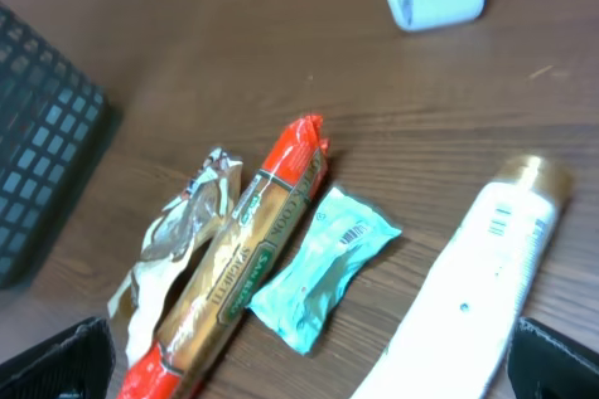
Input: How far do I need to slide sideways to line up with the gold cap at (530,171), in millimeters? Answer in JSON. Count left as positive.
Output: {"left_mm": -143}
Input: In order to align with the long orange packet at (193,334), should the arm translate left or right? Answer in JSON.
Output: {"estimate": "left"}
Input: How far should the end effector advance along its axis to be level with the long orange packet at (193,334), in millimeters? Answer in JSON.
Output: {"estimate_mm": 189}
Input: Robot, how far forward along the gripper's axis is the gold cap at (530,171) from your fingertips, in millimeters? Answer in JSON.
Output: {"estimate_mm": 176}
